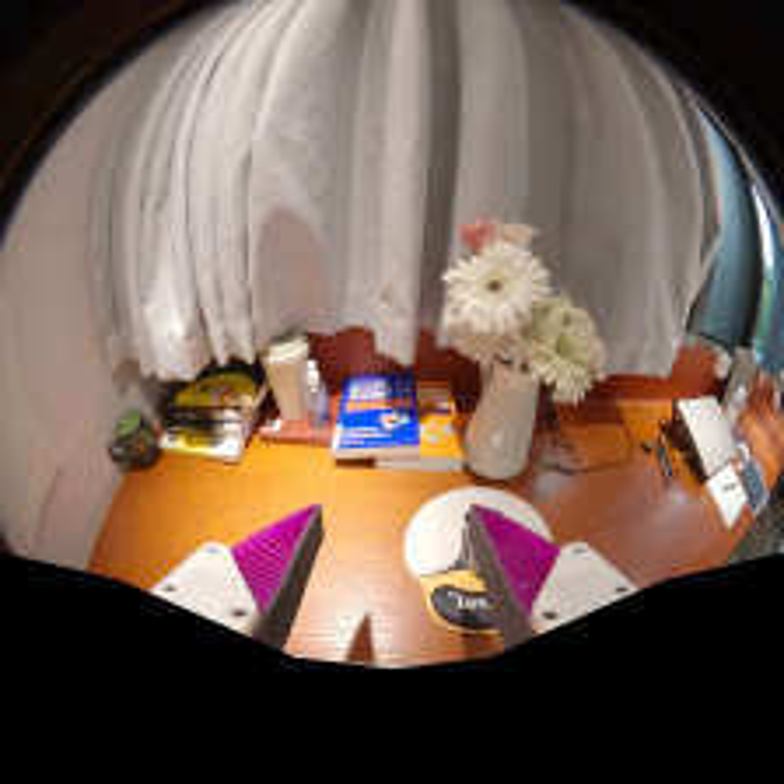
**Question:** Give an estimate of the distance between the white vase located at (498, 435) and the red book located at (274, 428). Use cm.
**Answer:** 40.9

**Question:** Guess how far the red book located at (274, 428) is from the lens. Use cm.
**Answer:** 56.2

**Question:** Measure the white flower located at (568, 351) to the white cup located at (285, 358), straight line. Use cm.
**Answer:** 42.4

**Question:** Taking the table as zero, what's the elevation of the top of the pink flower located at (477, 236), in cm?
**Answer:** 39.1

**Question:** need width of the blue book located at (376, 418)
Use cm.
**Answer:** 13.5

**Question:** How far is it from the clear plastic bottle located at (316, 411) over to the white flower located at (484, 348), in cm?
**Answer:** 31.5

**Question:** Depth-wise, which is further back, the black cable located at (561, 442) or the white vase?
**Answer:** black cable

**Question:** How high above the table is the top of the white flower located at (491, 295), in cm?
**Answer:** 36.4

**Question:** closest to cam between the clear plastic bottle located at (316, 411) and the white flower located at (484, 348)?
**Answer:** white flower

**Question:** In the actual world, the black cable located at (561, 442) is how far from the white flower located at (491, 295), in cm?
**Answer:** 41.8

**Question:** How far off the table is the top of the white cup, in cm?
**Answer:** 18.8

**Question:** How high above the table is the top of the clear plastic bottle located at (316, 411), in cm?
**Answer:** 15.1

